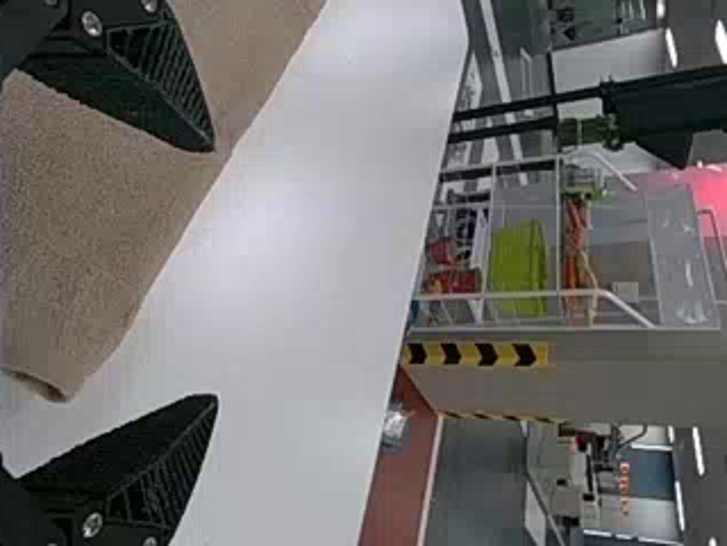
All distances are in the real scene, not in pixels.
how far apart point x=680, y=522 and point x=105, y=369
1309.6 centimeters
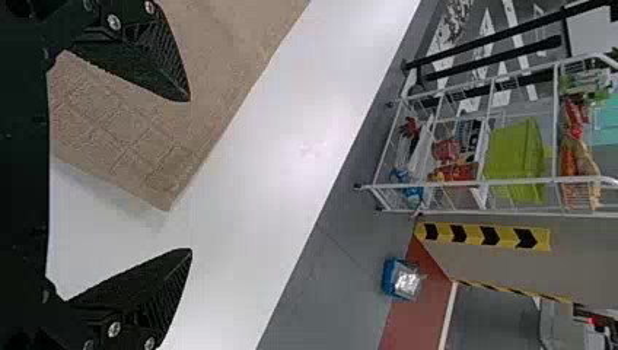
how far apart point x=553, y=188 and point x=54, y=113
171.9 centimeters
